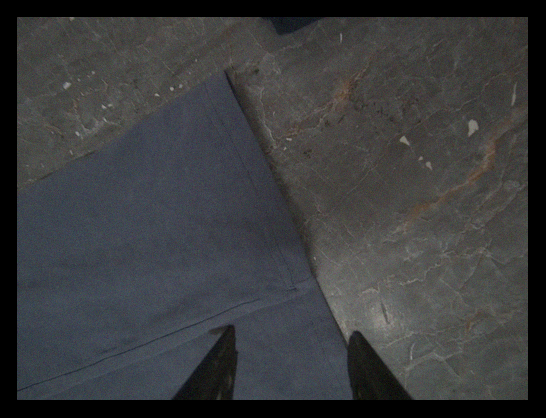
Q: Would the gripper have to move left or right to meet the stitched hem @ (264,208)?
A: left
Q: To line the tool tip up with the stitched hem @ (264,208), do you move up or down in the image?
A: up
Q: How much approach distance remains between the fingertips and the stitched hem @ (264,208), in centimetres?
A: 9.6
